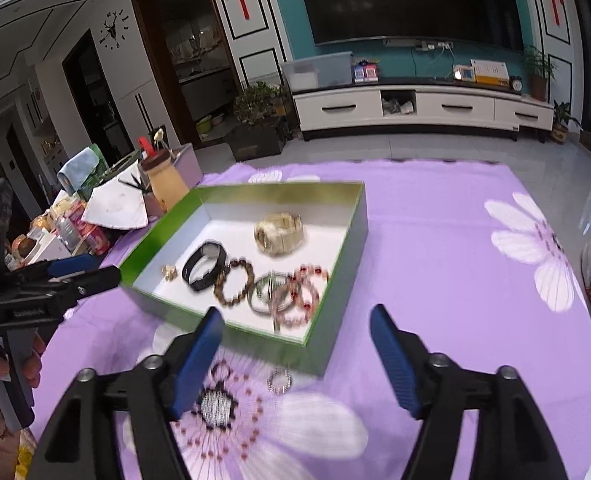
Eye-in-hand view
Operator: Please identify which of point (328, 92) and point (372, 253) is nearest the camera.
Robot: point (372, 253)
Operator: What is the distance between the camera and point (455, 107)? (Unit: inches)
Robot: 52.7
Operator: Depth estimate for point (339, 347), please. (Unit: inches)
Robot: 8.9
